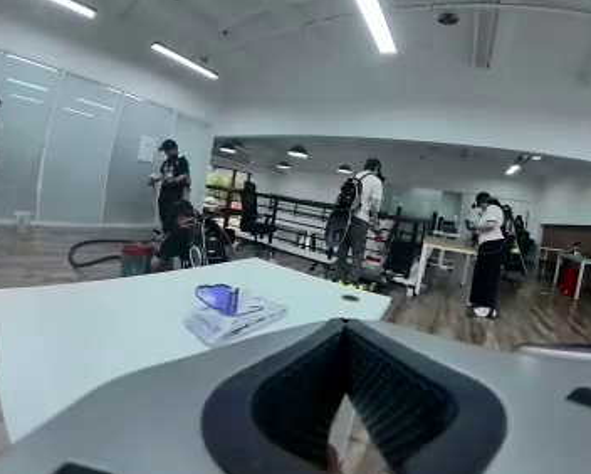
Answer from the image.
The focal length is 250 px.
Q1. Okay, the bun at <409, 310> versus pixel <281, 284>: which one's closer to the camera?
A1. No bun in view.

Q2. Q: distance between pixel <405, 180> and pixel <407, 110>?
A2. 202 cm.

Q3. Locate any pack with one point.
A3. <234, 313>

